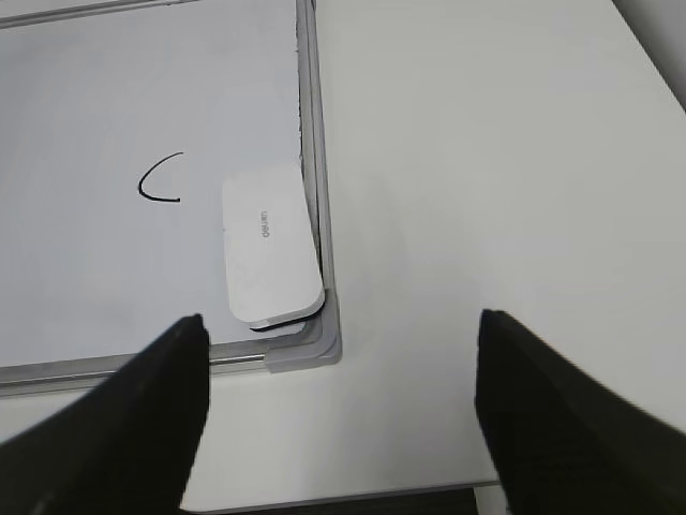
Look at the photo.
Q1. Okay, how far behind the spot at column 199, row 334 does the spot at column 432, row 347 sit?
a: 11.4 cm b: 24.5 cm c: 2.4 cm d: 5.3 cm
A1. b

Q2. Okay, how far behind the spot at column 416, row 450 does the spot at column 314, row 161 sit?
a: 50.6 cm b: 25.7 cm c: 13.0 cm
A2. c

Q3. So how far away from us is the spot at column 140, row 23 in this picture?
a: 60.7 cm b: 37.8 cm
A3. a

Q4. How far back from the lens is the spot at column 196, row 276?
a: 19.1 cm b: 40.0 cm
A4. b

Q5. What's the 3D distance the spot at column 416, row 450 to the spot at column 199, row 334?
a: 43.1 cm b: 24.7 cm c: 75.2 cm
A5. b

